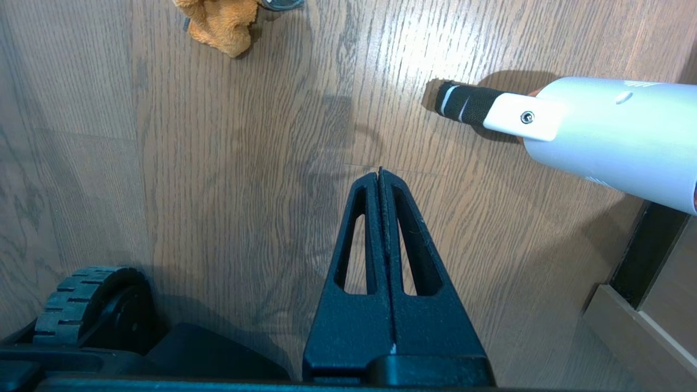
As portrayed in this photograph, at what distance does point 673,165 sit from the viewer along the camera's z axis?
203mm

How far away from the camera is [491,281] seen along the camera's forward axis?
45.6cm

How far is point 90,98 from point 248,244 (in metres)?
0.246

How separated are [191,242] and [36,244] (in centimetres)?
21.9

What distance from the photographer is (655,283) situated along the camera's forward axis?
0.392 m

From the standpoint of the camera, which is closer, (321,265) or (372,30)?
(372,30)

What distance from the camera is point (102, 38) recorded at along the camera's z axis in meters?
0.373

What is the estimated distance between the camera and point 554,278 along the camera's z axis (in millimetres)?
451

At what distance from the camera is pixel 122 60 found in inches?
14.99

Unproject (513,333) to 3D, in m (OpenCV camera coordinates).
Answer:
(0.227, 0.185, 0.487)

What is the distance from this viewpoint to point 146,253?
1.549ft

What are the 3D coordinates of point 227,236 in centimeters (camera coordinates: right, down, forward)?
(-15.7, 4.7, 45.4)

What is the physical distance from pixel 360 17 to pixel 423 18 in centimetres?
6.2

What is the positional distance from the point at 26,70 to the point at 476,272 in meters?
0.577

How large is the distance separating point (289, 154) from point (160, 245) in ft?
0.725

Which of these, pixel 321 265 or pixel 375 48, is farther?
pixel 321 265

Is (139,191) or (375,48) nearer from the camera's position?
(375,48)

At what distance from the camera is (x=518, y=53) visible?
0.356 meters

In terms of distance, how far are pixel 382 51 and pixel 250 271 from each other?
0.318 m

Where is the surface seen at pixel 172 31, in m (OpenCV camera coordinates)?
(-0.186, -0.176, 0.367)

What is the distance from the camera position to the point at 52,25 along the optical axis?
1.218ft
